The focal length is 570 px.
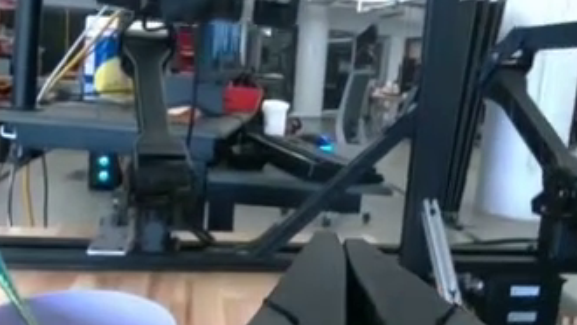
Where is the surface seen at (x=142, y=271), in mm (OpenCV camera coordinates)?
(-146, 110, 570)

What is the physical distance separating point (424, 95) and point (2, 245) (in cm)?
53.9

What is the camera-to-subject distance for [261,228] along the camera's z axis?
28.49 inches

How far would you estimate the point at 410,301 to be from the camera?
0.253 ft

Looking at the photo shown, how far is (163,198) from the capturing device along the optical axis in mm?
631

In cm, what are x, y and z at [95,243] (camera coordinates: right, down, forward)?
(-21.0, 8.8, 61.9)

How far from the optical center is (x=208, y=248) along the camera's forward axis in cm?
63.4

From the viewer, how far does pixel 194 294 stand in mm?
529

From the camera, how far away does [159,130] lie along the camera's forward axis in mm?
660

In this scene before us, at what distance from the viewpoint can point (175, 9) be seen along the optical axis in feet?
1.581

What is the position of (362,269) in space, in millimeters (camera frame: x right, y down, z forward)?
(12, 17, 89)

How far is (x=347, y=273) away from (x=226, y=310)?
43.9cm

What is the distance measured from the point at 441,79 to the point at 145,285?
0.457 meters

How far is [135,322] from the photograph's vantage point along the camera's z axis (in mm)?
420

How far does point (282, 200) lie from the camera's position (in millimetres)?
770

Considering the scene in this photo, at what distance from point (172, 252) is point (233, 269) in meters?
0.076

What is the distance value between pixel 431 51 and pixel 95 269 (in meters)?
0.484
